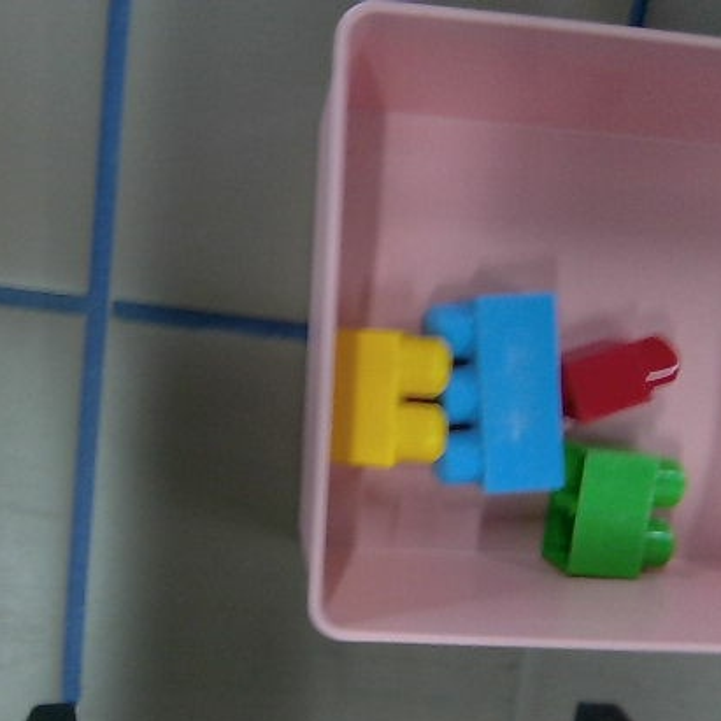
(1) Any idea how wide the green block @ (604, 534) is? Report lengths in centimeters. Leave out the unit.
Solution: 6.1
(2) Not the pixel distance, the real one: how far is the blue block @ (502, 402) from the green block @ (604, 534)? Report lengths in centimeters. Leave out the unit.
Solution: 8.3
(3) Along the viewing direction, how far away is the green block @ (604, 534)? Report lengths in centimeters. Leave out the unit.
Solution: 40.0
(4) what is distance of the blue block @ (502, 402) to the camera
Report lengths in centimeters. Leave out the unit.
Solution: 39.2
